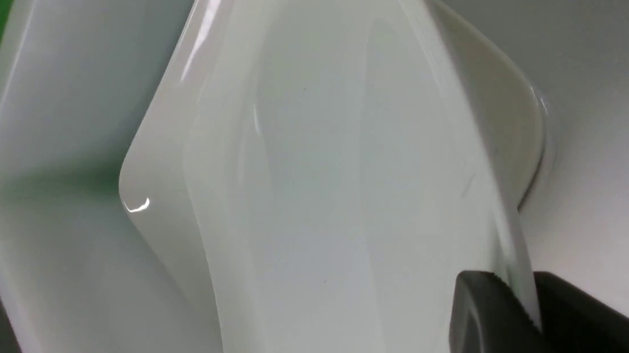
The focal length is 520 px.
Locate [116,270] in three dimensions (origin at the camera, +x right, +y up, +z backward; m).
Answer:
(-0.134, -0.064, -0.349)

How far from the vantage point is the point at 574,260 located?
24.8cm

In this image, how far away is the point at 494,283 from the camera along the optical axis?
108 millimetres

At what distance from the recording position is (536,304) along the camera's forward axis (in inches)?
4.00

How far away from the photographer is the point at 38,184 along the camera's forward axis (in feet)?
1.182

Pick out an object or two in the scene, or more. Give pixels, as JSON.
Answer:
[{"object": "plate", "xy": [336, 169]}]

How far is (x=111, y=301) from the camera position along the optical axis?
331 millimetres

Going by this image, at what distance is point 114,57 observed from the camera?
331 mm

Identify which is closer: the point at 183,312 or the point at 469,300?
the point at 469,300

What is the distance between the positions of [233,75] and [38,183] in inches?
6.57

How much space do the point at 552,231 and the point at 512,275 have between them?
0.164 metres

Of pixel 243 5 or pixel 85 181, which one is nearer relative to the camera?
pixel 243 5

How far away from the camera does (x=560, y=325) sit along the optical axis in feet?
0.314

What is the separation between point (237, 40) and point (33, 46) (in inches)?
4.62

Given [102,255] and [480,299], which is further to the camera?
[102,255]

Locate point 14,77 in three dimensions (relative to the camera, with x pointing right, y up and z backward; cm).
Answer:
(-17.7, 5.9, -30.3)

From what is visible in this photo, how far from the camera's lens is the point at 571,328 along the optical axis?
9.4 centimetres

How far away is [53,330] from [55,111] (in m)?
0.137
